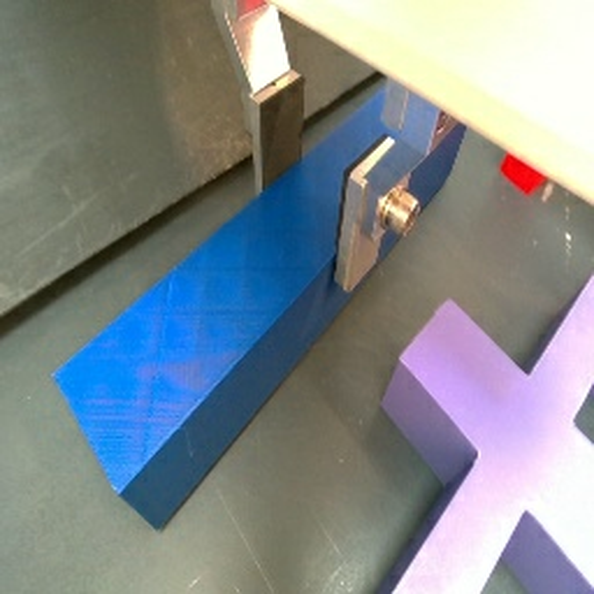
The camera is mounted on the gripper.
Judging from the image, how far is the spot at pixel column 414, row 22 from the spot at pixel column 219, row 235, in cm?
Roughly 10.4 cm in a straight line.
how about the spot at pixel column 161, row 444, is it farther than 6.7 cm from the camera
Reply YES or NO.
YES
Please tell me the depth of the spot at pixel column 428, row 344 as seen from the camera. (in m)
Roughly 0.128 m.
